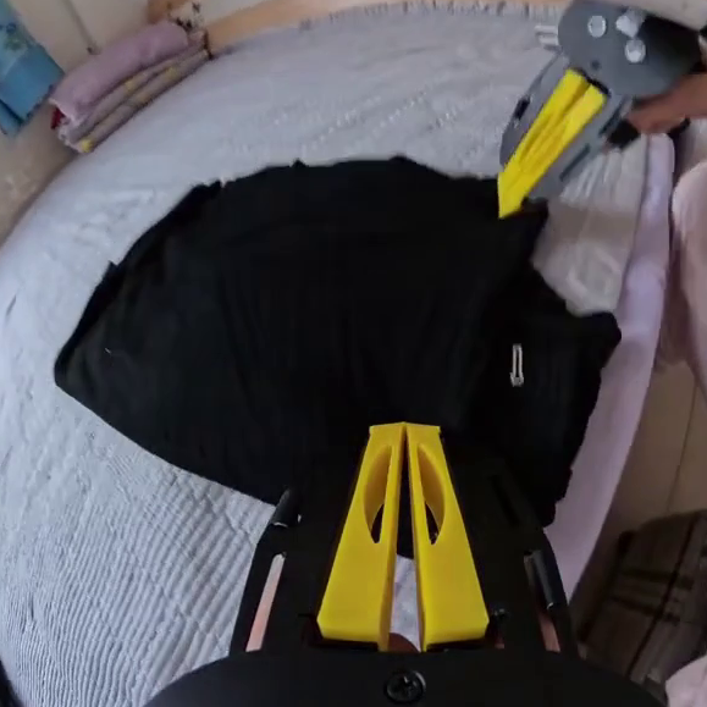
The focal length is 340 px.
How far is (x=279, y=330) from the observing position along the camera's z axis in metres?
0.262

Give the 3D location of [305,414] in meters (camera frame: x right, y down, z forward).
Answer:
(-0.032, 0.040, 0.225)

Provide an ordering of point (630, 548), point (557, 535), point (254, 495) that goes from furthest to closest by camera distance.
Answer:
1. point (630, 548)
2. point (254, 495)
3. point (557, 535)

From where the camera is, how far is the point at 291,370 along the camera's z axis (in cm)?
24.3

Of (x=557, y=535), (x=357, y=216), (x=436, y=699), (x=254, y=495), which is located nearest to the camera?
(x=436, y=699)

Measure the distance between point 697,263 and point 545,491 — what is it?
12.64 inches

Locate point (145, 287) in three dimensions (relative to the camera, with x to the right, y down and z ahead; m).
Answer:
(-0.232, -0.079, 0.353)

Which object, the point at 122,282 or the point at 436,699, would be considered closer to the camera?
the point at 436,699

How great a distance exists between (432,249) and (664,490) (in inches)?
31.89

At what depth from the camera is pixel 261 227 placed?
34.9 centimetres

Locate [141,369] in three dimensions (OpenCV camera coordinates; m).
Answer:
(-0.198, 0.008, 0.292)

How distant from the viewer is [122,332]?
32.7cm

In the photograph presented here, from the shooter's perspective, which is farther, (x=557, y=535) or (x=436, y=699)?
(x=557, y=535)

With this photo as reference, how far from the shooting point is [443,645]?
4.9cm

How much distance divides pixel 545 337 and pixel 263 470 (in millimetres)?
213

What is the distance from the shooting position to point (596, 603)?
0.474 metres

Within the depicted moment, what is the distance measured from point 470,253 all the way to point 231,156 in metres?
0.476

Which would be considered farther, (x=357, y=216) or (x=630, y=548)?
(x=630, y=548)

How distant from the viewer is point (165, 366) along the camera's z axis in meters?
0.281

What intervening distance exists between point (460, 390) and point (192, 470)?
8.28 inches

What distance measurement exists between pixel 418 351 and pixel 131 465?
0.273 m

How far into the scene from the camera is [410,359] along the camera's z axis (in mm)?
228

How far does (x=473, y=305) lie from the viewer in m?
0.229
